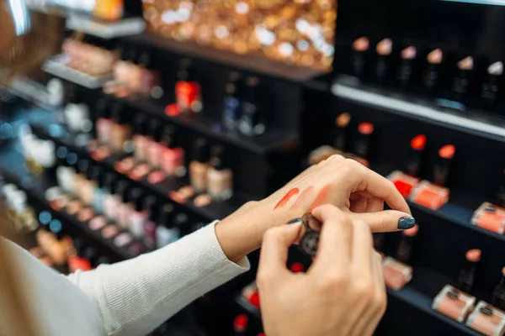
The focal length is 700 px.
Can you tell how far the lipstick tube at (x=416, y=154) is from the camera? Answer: 43.3 inches or so.
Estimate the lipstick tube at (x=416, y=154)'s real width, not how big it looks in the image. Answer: My estimate is 0.8 inches.
